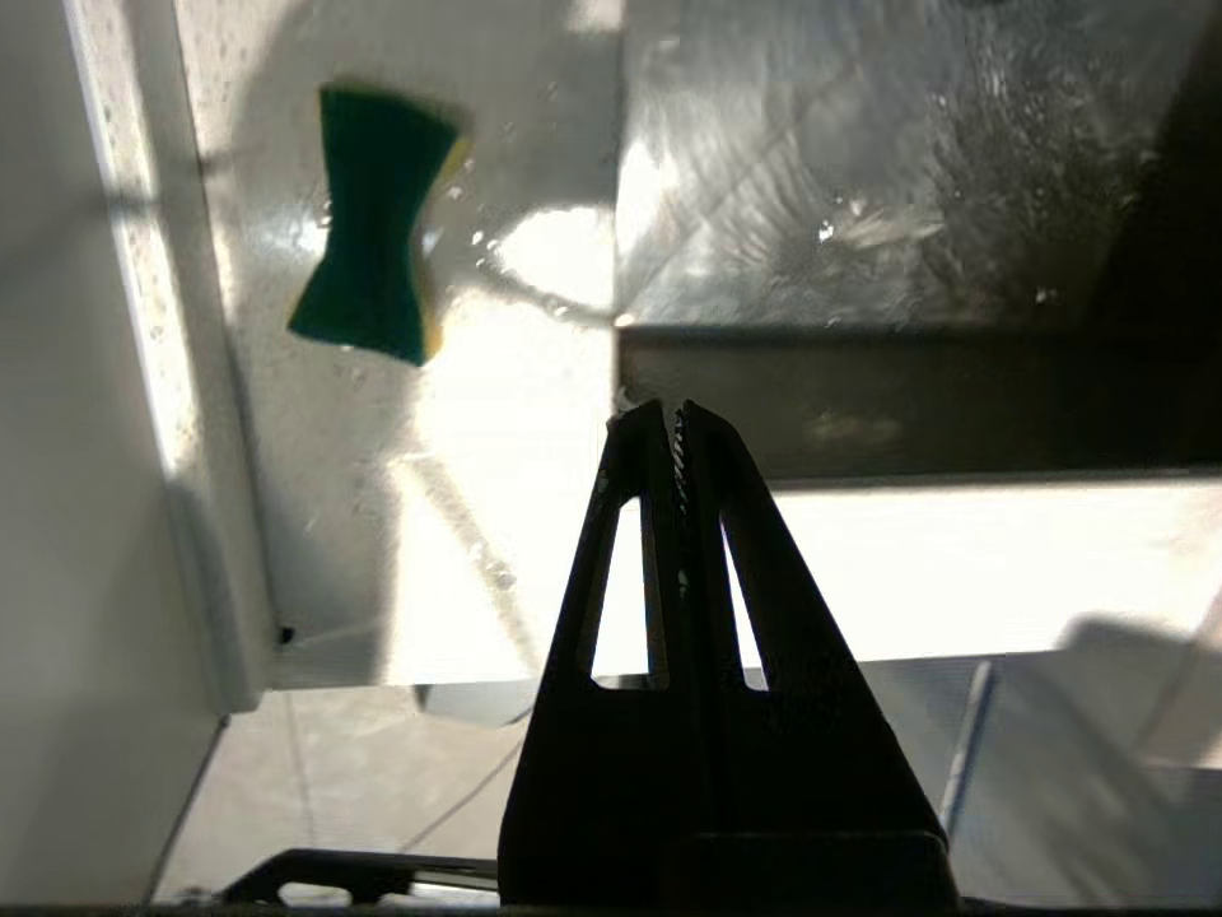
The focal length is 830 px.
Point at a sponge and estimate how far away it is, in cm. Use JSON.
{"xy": [391, 144], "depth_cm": 28.8}
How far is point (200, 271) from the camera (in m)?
0.294
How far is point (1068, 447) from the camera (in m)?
0.426
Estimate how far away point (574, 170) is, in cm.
31.0
